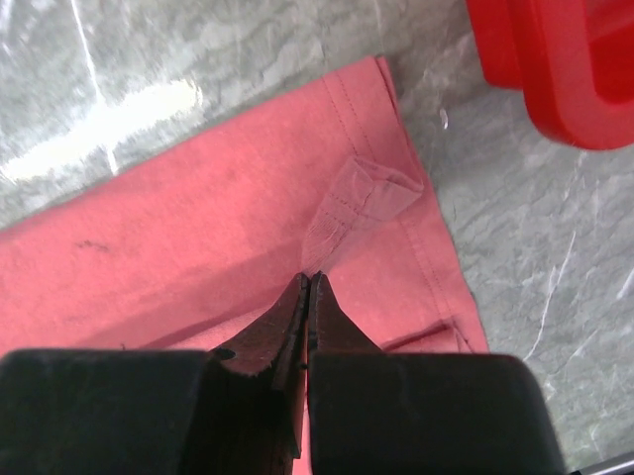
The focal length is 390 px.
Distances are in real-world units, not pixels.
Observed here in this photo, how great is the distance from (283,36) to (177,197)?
0.284 feet

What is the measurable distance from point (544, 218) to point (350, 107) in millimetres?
120

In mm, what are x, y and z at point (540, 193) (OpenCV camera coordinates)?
(112, -22, 200)

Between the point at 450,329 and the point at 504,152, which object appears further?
the point at 450,329

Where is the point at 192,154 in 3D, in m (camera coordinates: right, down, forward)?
(-0.061, -0.037, 0.178)

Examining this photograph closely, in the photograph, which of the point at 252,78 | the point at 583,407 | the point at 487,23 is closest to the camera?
the point at 487,23

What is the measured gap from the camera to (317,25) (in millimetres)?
165

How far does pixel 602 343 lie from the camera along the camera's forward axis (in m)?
0.24

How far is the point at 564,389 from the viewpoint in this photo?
0.25m

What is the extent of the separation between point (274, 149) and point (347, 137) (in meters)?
0.03

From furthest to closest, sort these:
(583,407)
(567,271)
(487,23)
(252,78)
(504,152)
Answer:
1. (583,407)
2. (567,271)
3. (504,152)
4. (252,78)
5. (487,23)

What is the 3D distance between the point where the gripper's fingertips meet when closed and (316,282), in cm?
1.7

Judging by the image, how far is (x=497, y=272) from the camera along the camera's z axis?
215 millimetres

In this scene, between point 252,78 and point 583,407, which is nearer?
point 252,78

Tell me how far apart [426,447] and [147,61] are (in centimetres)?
18.4

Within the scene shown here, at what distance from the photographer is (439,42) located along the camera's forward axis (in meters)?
0.17

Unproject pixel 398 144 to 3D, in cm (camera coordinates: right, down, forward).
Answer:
(3.5, -4.2, 18.2)

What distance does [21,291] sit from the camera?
0.635ft

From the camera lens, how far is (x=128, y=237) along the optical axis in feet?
0.61

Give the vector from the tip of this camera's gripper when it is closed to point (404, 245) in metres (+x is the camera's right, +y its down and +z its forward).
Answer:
(0.047, -0.013, 0.052)

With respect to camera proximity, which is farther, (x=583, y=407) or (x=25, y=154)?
(x=583, y=407)

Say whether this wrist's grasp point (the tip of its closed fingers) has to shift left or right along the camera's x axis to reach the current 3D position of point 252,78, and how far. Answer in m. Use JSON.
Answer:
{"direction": "left", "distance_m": 0.027}

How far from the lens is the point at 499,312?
225mm

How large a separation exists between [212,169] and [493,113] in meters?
0.14

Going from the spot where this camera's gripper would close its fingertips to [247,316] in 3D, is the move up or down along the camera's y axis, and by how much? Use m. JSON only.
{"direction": "down", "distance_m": 0.024}

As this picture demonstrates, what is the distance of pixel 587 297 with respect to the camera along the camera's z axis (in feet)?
0.74

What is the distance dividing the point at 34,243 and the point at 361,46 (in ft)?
0.59
